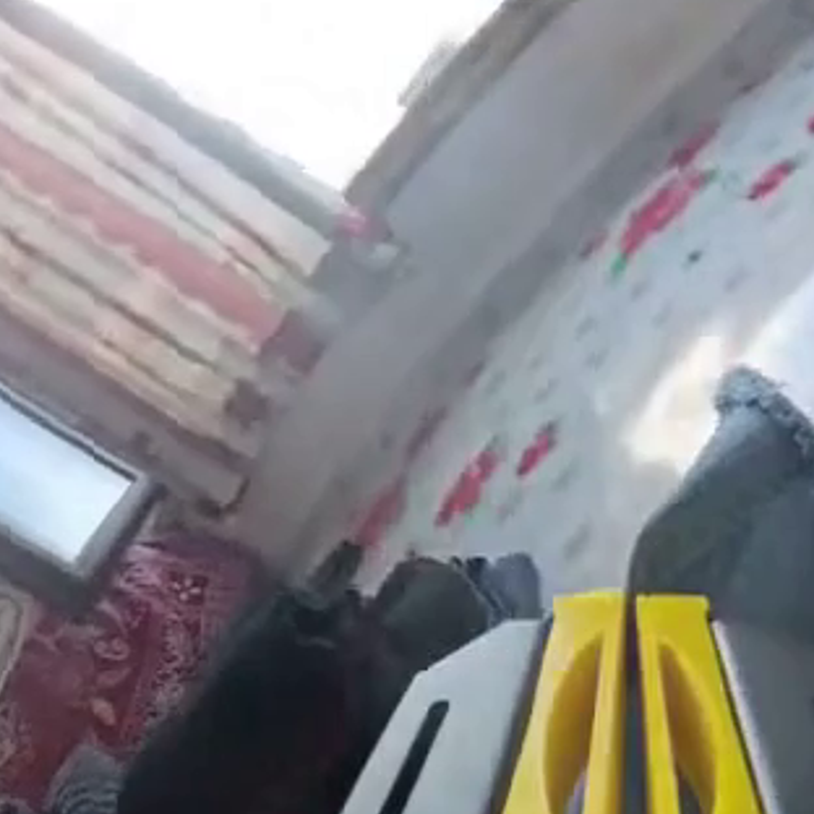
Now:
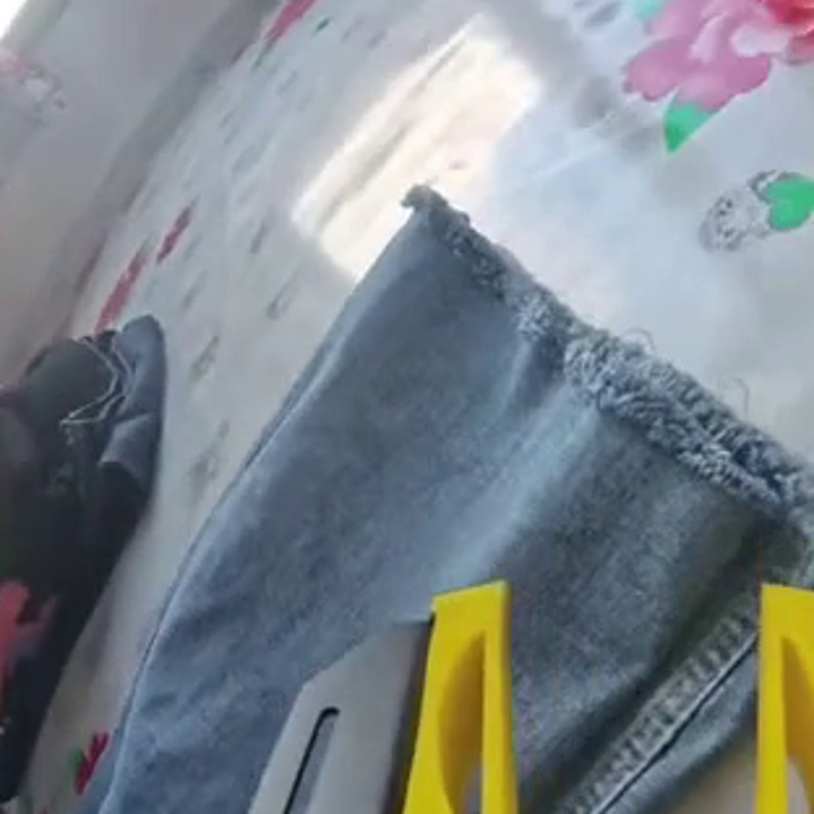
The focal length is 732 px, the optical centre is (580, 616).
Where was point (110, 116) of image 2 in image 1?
[456, 287]
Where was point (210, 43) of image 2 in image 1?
[558, 231]
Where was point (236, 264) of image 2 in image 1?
[631, 540]
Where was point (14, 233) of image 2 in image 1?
[352, 382]
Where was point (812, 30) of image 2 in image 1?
out of view
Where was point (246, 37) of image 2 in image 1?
[595, 231]
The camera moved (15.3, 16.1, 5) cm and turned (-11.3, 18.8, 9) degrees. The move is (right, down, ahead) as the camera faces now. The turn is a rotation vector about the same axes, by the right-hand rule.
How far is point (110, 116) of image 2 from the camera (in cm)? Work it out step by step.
In image 1: (456, 287)
Lens distortion: too large to triangulate
Depth by eye ≈ 138.0 cm
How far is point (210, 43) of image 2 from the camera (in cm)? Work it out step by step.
In image 1: (558, 231)
Lens distortion: too large to triangulate
Depth by eye ≈ 133.8 cm
